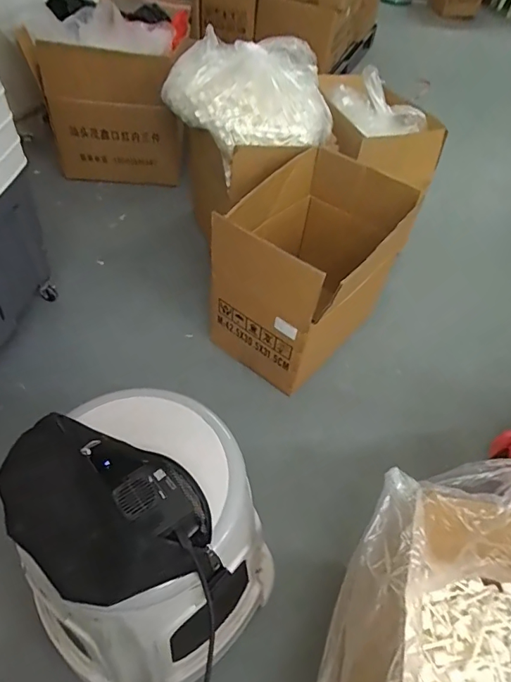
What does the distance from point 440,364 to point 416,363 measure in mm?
103

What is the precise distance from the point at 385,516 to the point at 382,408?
0.664 m

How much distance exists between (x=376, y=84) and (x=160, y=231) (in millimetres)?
920

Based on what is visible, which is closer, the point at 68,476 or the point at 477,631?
the point at 68,476

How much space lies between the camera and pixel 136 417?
66.8 centimetres

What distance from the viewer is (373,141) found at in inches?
52.14

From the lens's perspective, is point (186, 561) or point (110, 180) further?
point (110, 180)

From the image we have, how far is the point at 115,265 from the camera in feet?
5.719

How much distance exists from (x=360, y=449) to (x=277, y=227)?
66.8 centimetres

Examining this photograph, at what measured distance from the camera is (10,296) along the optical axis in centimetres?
121.9

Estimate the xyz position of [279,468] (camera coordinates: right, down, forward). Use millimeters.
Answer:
(65, 350, 1254)

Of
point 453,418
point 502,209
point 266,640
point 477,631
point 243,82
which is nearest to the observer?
point 477,631

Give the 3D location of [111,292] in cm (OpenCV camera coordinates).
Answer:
(-54.2, -18.1, 171.5)

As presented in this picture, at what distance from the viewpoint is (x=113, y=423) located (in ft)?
2.141

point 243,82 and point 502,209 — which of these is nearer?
point 243,82

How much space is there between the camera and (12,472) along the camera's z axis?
1.744 feet

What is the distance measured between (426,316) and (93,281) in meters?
1.205

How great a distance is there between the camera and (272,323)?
3.648ft

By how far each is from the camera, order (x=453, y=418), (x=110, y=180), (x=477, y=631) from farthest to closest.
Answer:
(x=110, y=180), (x=453, y=418), (x=477, y=631)

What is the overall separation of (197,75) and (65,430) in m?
1.038

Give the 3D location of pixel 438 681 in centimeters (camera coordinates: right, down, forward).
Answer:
(27.7, 51.4, 68.9)

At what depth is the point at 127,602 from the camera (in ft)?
1.673

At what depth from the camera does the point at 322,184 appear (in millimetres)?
1292
